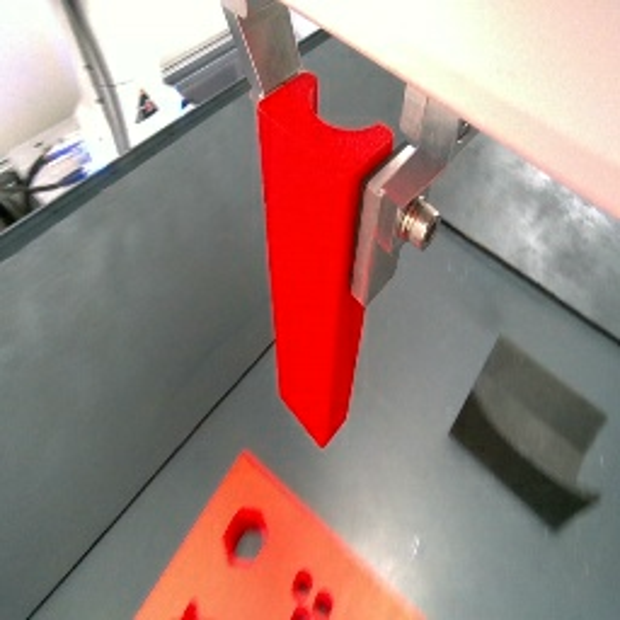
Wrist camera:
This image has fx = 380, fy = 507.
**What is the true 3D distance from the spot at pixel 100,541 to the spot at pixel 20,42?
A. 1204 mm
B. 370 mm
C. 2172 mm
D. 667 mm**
D

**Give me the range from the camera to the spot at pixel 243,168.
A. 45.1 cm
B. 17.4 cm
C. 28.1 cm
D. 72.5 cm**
A

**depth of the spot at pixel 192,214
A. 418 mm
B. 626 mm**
A

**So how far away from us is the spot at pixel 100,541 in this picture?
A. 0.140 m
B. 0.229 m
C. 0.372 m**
C

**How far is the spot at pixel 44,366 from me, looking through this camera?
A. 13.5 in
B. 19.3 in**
A

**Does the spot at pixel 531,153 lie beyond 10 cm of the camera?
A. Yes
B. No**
B

